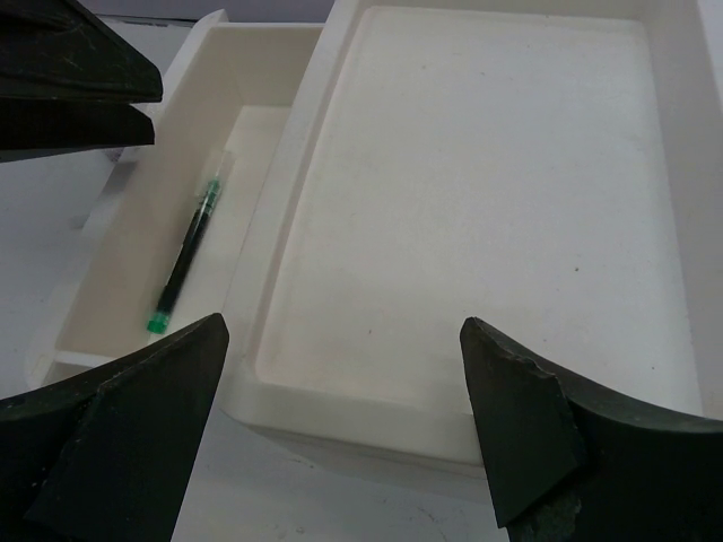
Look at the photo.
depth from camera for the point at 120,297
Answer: about 0.242 meters
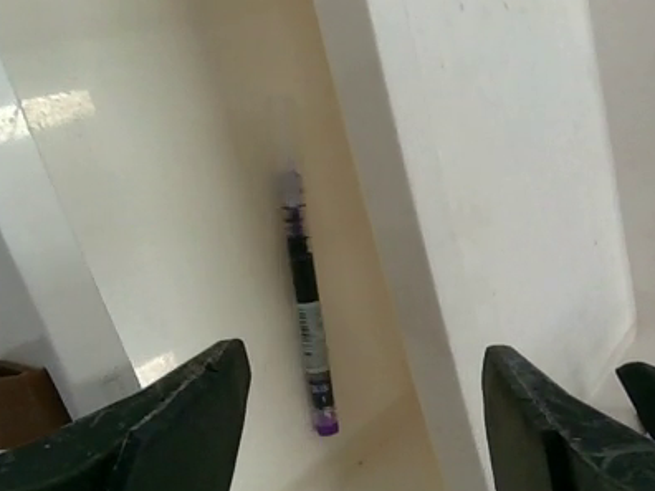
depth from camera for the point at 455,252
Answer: about 0.208 meters
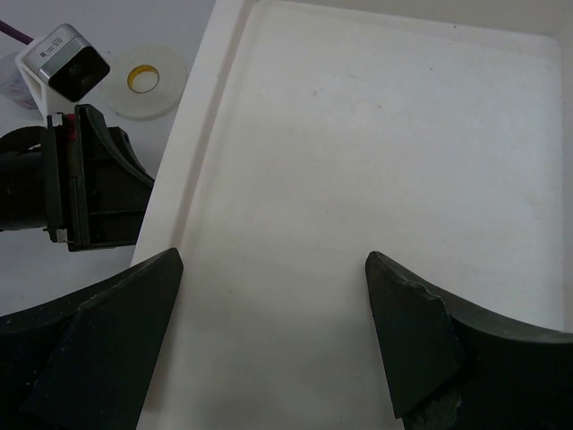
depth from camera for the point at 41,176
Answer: about 0.231 meters
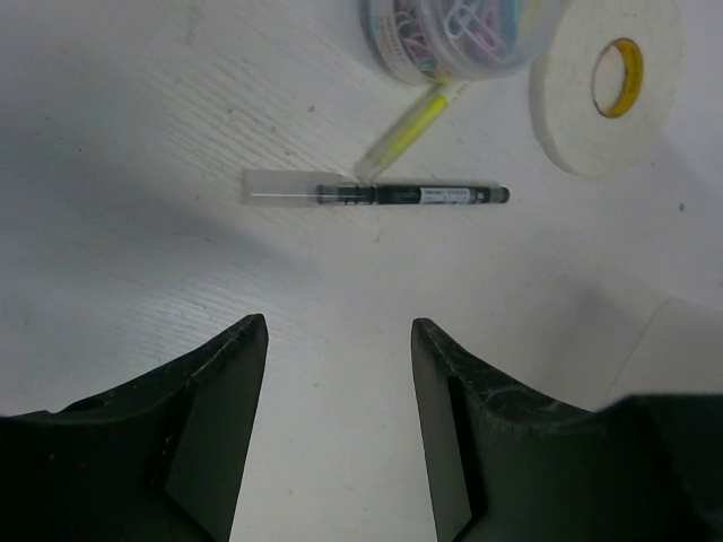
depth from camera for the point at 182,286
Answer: about 0.188 meters
